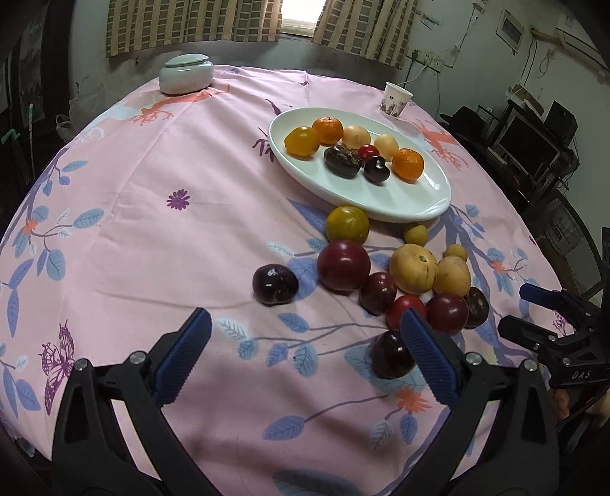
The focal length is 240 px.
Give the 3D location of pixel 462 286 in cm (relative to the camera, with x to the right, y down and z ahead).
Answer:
(13.8, 3.9, 17.0)

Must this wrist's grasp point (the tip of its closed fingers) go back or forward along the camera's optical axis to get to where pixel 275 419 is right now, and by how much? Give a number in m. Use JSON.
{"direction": "back", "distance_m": 0.019}

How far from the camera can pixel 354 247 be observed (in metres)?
0.169

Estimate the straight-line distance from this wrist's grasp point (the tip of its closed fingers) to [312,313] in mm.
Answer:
39

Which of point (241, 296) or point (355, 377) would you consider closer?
point (355, 377)

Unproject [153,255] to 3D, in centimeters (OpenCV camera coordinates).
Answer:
(-12.6, 1.1, 16.6)

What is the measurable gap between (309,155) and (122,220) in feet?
0.737

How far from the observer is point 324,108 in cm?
34.5

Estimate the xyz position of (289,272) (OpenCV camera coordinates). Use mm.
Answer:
(-11, 21, 163)

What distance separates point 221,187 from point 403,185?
233 mm

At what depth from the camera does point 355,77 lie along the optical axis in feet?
3.310

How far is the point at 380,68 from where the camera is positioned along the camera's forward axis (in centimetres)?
95.5

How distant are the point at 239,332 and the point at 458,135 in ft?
4.826

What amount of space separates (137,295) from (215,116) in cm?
31.8

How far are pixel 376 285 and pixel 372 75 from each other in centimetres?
128.3

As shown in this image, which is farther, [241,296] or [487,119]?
[487,119]

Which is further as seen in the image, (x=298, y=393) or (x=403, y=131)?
(x=403, y=131)

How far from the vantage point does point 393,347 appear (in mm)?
134

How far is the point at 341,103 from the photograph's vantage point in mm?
483

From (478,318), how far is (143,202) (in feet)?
1.147

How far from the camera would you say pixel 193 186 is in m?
0.223

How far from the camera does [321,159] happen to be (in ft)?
0.941

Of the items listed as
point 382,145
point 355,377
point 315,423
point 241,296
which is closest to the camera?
point 315,423

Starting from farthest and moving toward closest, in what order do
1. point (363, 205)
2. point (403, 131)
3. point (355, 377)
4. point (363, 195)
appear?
point (403, 131), point (363, 195), point (363, 205), point (355, 377)

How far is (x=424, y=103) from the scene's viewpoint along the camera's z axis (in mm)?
1107

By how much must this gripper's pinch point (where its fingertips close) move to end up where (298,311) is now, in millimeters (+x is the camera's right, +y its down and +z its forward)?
(-4, 15, 34)

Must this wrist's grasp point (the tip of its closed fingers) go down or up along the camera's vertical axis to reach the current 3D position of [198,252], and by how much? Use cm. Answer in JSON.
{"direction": "up", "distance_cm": 2.6}
